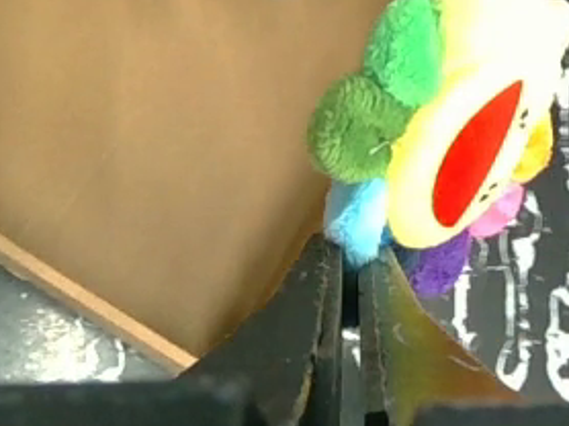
What is the direct line distance between the spot at pixel (514,359) and the spot at pixel (1,56)? (in metres) Use a full sentence. Going straight from the spot at pixel (514,359) to the spot at pixel (1,56) covers 0.308 meters.
If you stretched a string from the spot at pixel (129,82) straight to the spot at pixel (17,37), how long would it be? (in metres) Use a full sentence. The distance of the spot at pixel (129,82) from the spot at pixel (17,37) is about 0.050 meters.
Find the distance between the spot at pixel (543,392) and the camera. (in metres) Use a full sentence. The distance between the camera and the spot at pixel (543,392) comes out to 0.455 meters.
